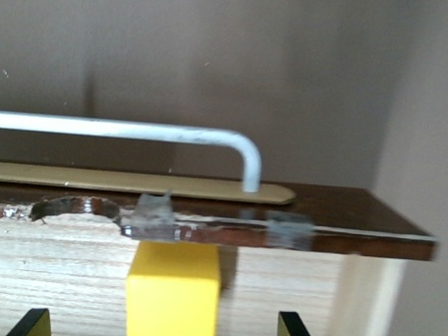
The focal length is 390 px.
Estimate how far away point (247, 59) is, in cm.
32.8
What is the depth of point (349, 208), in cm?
19.6
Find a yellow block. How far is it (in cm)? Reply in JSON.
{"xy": [174, 277], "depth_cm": 20.9}
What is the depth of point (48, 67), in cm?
33.6
